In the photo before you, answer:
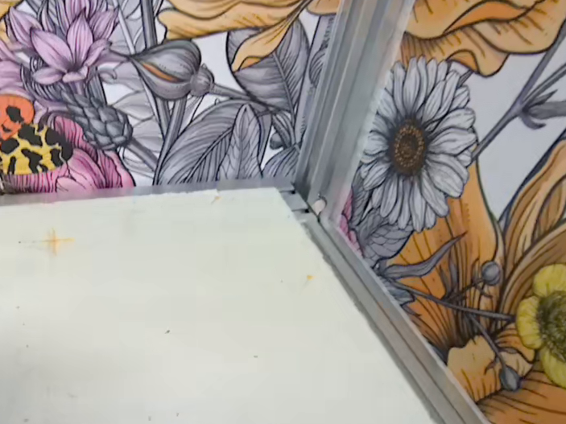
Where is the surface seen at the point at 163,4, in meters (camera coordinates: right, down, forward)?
(-0.094, -0.147, 0.425)

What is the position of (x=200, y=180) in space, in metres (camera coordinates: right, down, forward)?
(-0.080, -0.027, 0.522)

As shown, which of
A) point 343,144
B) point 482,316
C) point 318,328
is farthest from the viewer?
point 343,144

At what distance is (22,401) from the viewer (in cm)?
27.1

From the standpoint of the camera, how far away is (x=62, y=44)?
1.328 ft

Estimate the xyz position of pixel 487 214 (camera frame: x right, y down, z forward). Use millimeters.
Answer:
(123, 5, 417)

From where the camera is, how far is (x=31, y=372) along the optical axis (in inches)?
11.32

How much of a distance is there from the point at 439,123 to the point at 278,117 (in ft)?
0.44

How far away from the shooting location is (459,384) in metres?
0.44

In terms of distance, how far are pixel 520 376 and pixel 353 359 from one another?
0.351 feet

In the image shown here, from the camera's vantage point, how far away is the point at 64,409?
0.902 feet

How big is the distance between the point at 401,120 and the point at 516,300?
0.509ft

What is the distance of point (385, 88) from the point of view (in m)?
0.50

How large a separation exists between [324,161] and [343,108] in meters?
0.05

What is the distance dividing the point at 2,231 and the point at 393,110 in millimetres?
322

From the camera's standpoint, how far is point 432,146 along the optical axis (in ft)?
1.50

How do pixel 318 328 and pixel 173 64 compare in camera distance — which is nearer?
pixel 318 328

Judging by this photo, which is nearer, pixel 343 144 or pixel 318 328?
pixel 318 328

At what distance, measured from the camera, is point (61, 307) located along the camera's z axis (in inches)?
13.10

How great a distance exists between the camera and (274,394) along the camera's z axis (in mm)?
325

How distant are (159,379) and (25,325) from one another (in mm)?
94

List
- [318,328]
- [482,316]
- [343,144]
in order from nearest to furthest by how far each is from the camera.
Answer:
1. [318,328]
2. [482,316]
3. [343,144]
